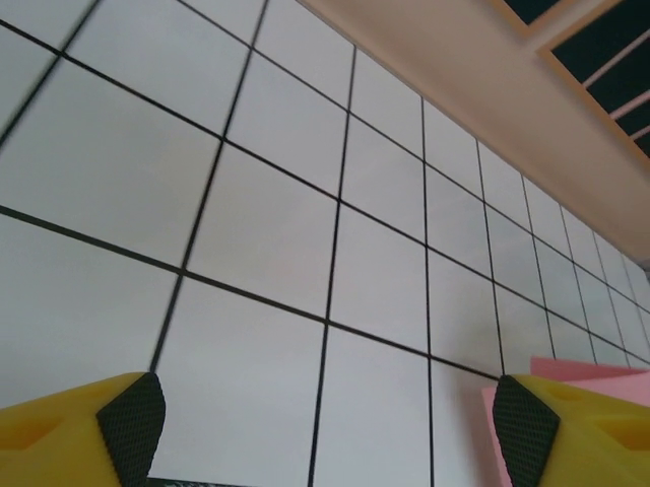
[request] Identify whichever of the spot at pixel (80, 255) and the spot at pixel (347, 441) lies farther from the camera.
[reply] The spot at pixel (347, 441).
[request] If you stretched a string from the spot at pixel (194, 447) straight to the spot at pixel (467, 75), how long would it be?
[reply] Somewhere around 47.1 centimeters.
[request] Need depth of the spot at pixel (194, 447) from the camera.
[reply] 19.4 centimeters.
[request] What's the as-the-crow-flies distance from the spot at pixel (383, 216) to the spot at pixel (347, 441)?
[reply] approx 17.9 centimeters
